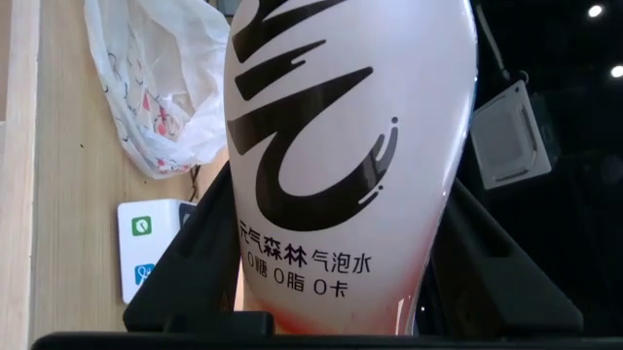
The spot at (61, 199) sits 244 mm from the camera.
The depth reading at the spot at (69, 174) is 258 mm.
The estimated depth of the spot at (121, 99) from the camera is 325 mm.
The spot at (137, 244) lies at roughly 305 mm from the camera.
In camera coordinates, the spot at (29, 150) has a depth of 222 mm.
